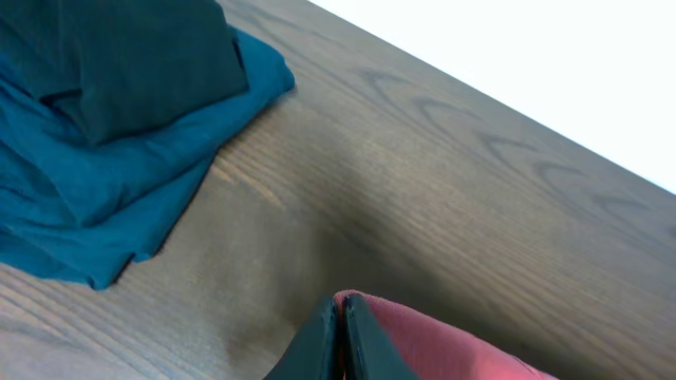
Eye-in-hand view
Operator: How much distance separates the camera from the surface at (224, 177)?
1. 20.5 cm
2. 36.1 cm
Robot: 2
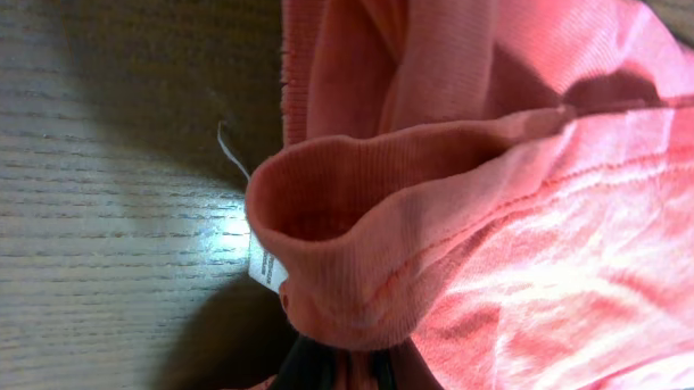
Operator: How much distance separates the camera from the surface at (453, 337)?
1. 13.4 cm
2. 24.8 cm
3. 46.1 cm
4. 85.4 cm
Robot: 1
